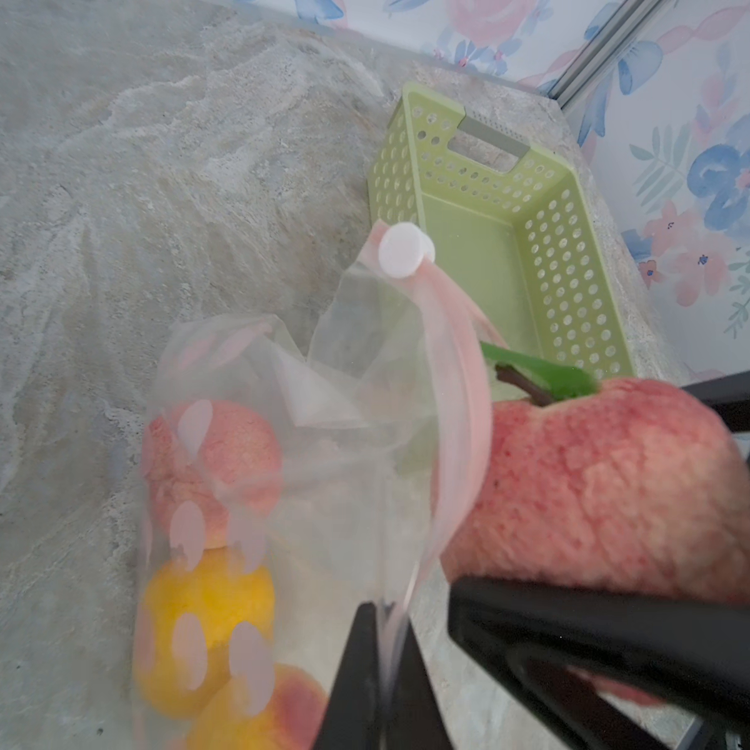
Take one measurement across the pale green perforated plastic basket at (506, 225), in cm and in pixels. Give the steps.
Physical size ≈ 26.4 cm
Edges: (391, 119), (621, 331)
Size in pixels = √((621 - 391)² + (331 - 119)²) = 313 px
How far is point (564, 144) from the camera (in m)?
0.630
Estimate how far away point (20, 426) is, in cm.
21.4
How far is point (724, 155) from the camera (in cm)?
55.9
